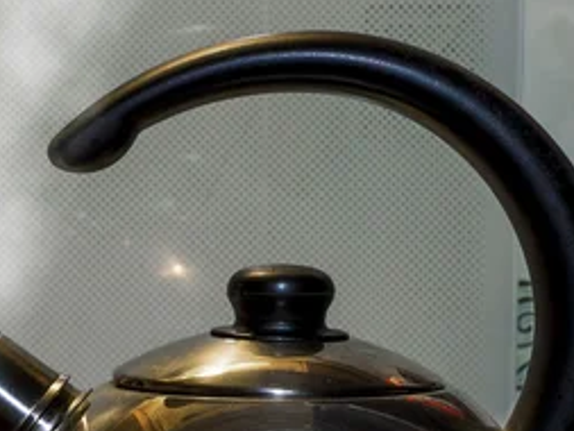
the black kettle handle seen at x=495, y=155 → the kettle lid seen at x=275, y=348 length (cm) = 9.2
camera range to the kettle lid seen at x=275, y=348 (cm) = 95.0
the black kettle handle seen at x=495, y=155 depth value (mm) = 945
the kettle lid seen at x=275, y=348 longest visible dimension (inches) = 4.0
